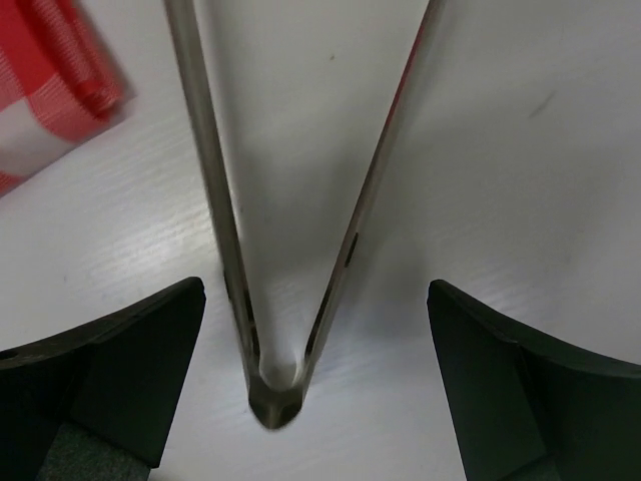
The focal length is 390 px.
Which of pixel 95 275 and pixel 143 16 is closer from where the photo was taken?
pixel 143 16

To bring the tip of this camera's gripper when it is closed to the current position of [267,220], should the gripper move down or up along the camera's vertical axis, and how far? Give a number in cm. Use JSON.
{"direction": "up", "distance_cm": 2.6}

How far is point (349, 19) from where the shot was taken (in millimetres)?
138

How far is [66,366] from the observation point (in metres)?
0.074

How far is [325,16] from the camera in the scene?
0.138m

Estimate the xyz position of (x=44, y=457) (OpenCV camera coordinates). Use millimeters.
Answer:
(-52, 40, 71)

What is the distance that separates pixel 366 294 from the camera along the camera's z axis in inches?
6.29

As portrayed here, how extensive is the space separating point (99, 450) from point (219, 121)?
0.110m

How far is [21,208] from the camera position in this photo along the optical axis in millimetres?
160

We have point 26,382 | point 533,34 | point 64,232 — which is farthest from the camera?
point 64,232

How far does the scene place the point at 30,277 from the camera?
166mm

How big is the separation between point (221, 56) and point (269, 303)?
0.317 ft

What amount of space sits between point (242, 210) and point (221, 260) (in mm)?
22

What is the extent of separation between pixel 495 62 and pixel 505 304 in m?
0.092

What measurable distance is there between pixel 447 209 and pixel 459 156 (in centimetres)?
2.0

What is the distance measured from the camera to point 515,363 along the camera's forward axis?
0.080m

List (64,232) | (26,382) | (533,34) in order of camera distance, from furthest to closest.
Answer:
(64,232)
(533,34)
(26,382)

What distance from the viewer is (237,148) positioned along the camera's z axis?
150 mm

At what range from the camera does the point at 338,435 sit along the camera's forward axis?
6.90 inches

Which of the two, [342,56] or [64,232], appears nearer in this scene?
[342,56]

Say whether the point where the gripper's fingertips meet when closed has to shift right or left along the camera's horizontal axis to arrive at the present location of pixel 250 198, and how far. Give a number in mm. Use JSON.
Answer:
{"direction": "left", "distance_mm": 25}

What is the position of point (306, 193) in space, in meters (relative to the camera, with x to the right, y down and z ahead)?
(-0.009, -0.017, 0.152)

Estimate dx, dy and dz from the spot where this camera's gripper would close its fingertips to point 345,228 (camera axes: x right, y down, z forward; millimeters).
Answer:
(12, -22, 5)

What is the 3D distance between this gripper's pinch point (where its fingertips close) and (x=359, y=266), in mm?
21

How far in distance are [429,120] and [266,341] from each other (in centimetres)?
11.0

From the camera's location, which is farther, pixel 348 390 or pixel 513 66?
pixel 348 390

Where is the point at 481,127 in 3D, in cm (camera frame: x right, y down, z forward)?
(5.6, -4.0, 14.3)
